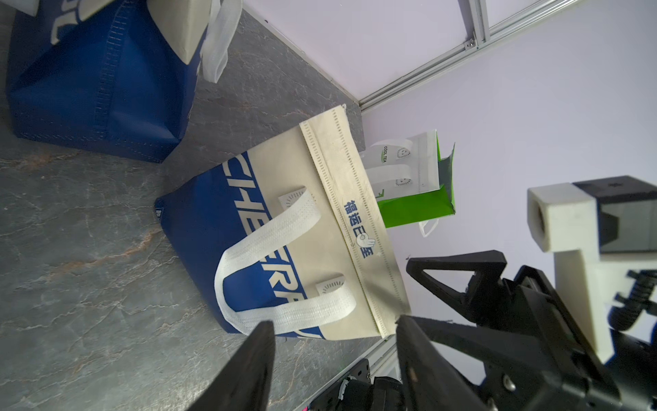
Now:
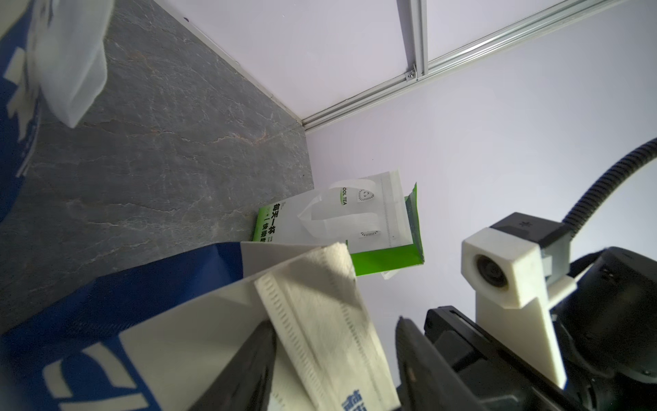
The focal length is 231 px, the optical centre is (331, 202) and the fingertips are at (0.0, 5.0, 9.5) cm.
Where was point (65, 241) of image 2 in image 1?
[199, 169]
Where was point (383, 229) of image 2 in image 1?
[415, 179]
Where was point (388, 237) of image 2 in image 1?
[418, 185]
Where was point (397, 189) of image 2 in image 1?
[431, 147]
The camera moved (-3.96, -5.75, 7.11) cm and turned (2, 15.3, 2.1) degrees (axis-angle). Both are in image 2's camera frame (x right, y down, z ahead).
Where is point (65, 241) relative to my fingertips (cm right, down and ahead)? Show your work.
In image 1: (199, 169)
Lens distortion: small, but non-square pixels can throw off triangulation
Depth ≈ 20.5 cm
Right of the camera ≈ -23.7 cm
Down from the camera ≈ 3.2 cm
Offset = (right, down, depth) − fingertips = (-23.7, 3.2, 20.5) − (0.0, 5.0, 9.5) = (-23.7, -1.8, 11.0) cm
If I closed now, would that point be between the fingertips? no
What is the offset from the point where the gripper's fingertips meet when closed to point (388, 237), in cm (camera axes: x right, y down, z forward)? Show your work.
In image 1: (418, 185)
Lens distortion: small, but non-square pixels can throw off triangulation
Depth ≈ 30.1 cm
Right of the camera ≈ 7.5 cm
Down from the camera ≈ 4.2 cm
Offset = (right, down, depth) − fingertips = (7.5, 4.2, 30.1) − (0.0, 5.0, 9.5) = (7.5, -0.8, 20.6) cm
If I closed now, would that point be between the fingertips? no
